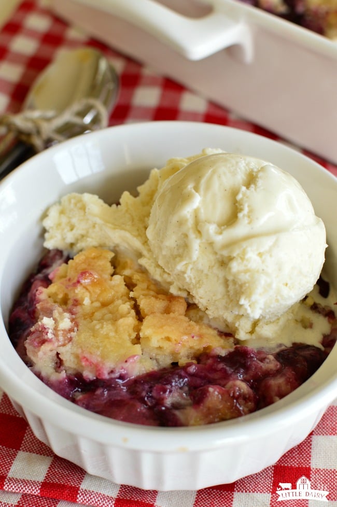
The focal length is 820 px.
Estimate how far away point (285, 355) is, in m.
0.250
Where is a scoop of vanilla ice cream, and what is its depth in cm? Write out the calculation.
Location: (236, 238)
Opposite edges: (172, 174), (300, 299)
Span in pixels = sqrt((300 - 172)^2 + (299 - 174)^2) = 179 px
Actual span ≈ 5.5 cm
Depth = focal length * actual span / span in pixels = 820 * 5.5 / 179 = 25.2 cm
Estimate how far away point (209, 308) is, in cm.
25.6
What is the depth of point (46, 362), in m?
0.247
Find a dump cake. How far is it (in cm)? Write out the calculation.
Location: (154, 303)
Opposite edges: (14, 344), (323, 253)
Span in pixels = sqrt((323 - 14)^2 + (344 - 253)^2) = 322 px
Actual span ≈ 9.9 cm
Depth = focal length * actual span / span in pixels = 820 * 9.9 / 322 = 25.2 cm
